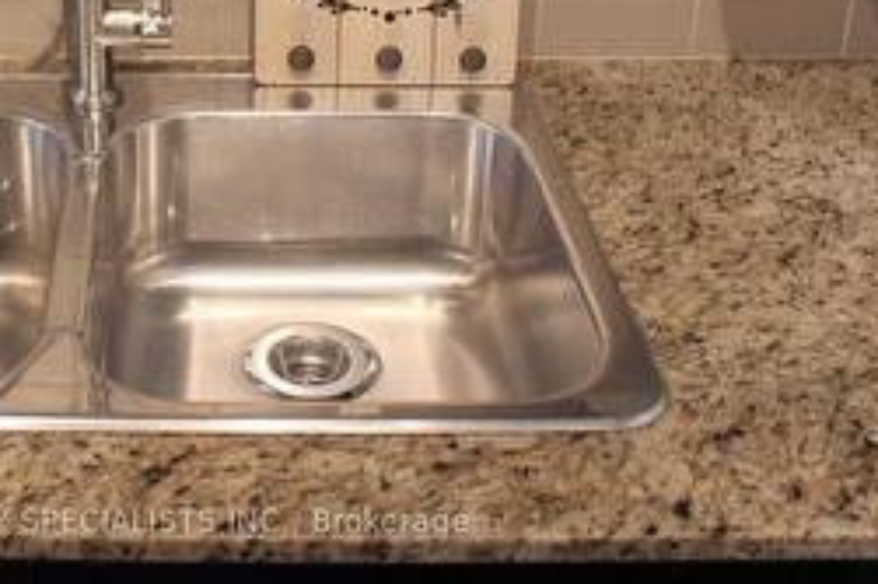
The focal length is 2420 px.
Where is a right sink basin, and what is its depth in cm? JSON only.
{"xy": [358, 274], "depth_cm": 191.4}
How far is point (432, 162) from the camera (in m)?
1.910
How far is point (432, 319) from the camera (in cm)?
187.1
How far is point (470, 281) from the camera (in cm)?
188.8
